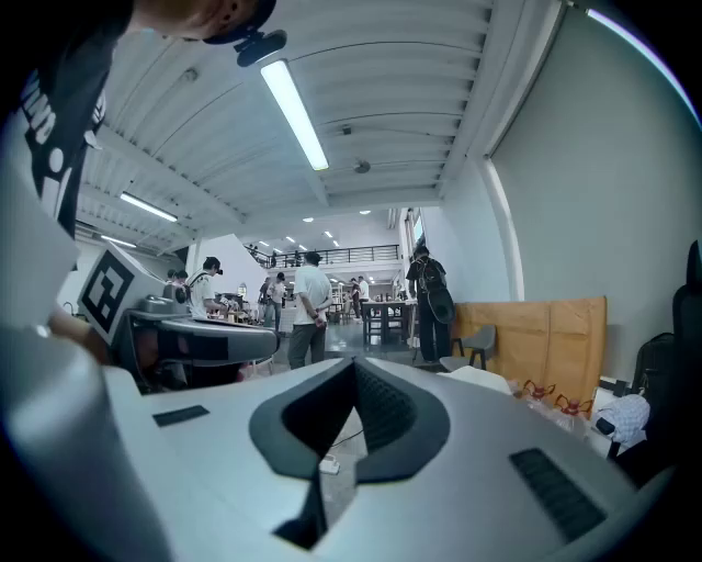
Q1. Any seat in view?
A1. Yep

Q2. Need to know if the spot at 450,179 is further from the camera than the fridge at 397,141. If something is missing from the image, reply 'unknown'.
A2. unknown

